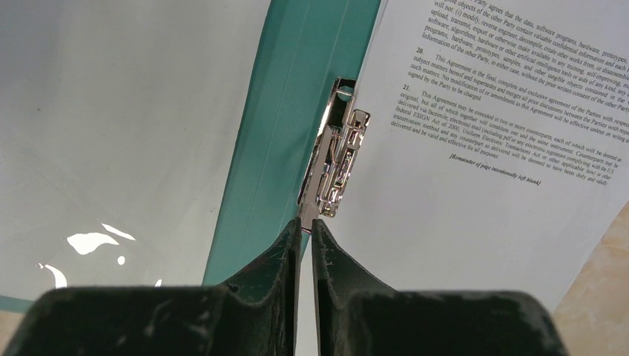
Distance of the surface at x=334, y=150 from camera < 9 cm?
no

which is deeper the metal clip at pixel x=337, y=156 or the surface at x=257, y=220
the surface at x=257, y=220

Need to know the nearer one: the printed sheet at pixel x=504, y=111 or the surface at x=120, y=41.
the surface at x=120, y=41

